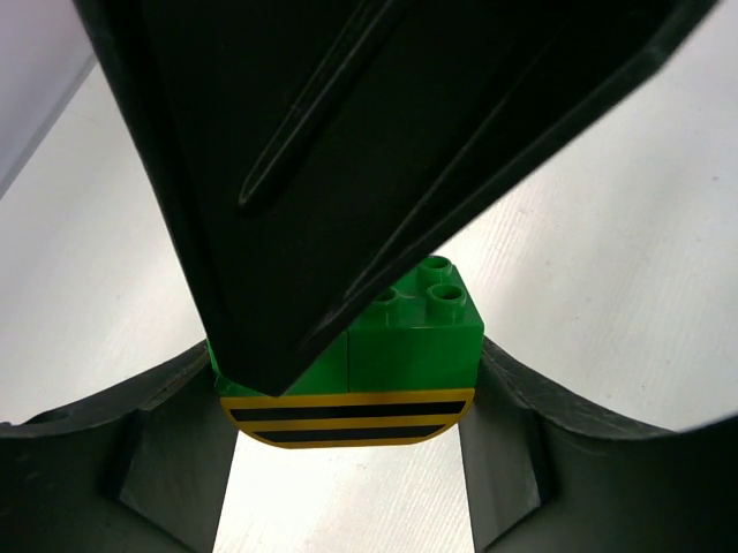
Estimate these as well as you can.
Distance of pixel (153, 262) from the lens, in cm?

~41.2 centimeters

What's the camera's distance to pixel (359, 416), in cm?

~11.2 centimeters

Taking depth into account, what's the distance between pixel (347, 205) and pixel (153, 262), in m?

~0.401 meters

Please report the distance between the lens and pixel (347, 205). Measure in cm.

~6.0 centimeters

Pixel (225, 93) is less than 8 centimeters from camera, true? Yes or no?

yes

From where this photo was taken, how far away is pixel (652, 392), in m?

~0.317 meters

